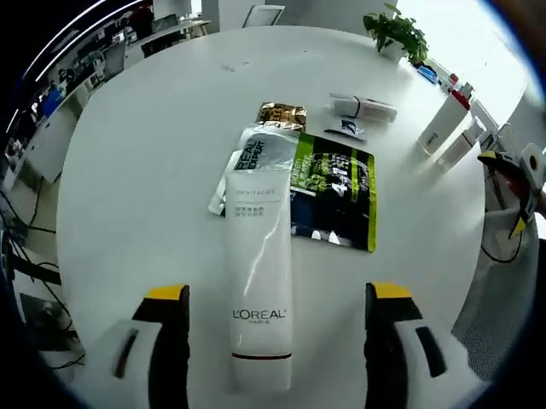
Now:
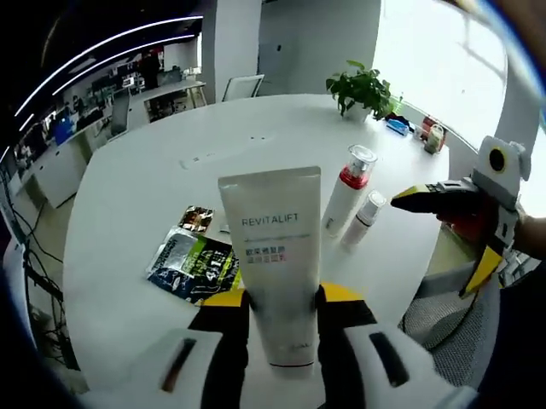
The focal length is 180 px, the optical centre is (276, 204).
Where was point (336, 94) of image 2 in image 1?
[371, 31]
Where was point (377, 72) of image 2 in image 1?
[412, 20]
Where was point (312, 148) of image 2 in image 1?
[371, 71]
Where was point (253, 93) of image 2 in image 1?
[273, 22]
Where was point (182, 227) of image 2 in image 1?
[264, 125]
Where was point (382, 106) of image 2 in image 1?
[420, 51]
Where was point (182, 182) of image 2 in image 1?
[237, 81]
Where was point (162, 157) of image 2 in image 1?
[193, 66]
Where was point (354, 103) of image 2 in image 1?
[392, 42]
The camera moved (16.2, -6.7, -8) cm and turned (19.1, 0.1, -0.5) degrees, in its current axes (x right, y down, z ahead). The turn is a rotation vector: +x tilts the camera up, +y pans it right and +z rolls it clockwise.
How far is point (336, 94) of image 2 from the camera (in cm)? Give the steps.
Same point in image 1: (371, 31)
Lens distortion: too large to triangulate
Estimated depth ≈ 82.4 cm
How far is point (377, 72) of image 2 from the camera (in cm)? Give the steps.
Same point in image 1: (412, 20)
Lens distortion: too large to triangulate
Estimated depth ≈ 68.0 cm
